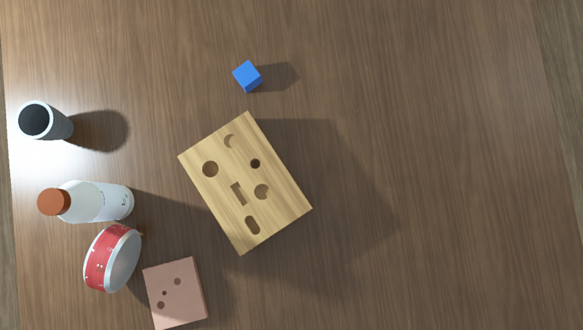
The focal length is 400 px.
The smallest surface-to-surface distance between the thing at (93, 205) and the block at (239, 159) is 4 inches.
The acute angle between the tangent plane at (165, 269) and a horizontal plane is 0°.
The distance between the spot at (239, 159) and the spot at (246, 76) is 5 inches.
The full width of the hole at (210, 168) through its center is 1 inch.
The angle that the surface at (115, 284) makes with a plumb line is 0°.
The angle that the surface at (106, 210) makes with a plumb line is 0°.
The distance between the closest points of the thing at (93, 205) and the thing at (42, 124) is 3 inches.
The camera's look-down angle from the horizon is 84°.
